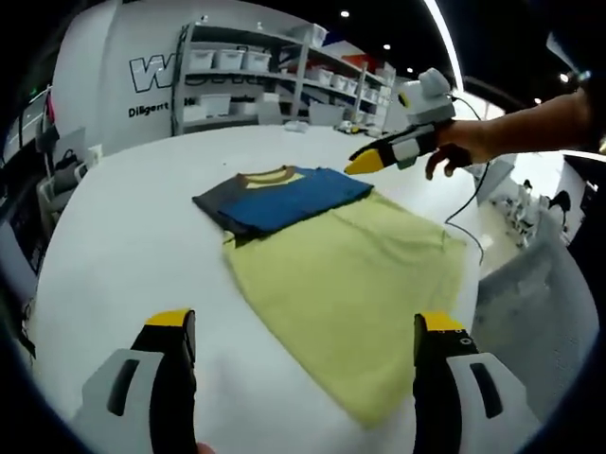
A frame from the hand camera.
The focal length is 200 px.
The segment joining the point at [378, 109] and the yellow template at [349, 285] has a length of 5041 millimetres.
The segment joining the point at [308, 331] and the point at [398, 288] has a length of 120 millimetres.
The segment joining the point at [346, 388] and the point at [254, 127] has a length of 1187 millimetres.
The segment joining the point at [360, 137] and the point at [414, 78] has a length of 5603 millimetres.
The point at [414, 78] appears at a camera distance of 4148 millimetres.
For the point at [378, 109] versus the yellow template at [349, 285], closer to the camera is the yellow template at [349, 285].
